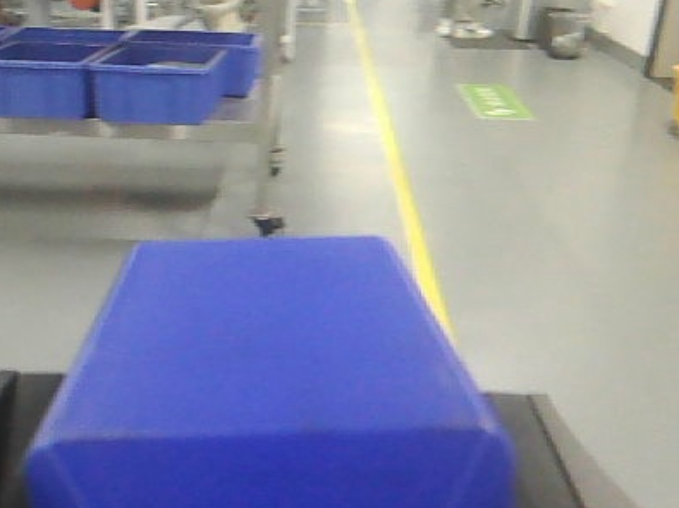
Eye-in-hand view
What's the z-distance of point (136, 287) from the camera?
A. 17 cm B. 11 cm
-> B
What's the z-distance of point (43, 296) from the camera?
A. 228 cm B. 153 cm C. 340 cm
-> A
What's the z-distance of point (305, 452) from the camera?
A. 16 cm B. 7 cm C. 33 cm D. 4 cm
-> B
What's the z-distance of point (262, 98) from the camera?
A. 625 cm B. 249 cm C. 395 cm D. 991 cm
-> B
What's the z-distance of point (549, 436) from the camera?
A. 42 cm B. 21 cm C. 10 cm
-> C
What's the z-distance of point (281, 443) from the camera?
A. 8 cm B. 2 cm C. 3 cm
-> A
